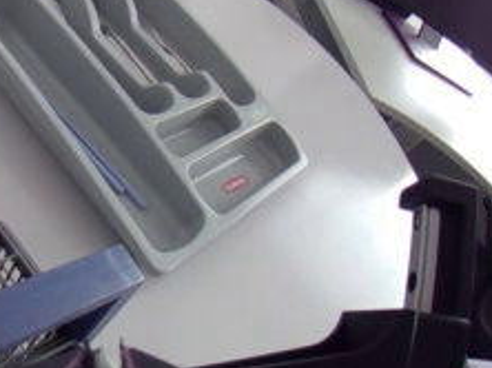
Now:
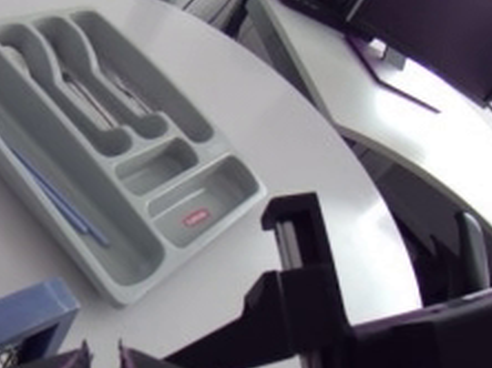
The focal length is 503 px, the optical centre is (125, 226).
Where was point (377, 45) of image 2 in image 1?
[414, 22]
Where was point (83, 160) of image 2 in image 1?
[122, 117]
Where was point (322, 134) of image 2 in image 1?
[360, 106]
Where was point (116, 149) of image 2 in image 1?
[157, 107]
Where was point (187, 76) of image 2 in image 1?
[226, 37]
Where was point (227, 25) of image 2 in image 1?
out of view
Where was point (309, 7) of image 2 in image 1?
out of view
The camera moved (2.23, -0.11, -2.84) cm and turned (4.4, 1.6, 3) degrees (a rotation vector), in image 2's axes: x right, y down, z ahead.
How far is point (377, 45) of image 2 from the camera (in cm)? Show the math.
Match in image 1: (414, 22)
Lens distortion: too large to triangulate
Estimated depth ≈ 135.0 cm
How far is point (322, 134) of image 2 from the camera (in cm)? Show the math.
Match in image 1: (360, 106)
Lens distortion: too large to triangulate
Estimated depth ≈ 84.3 cm
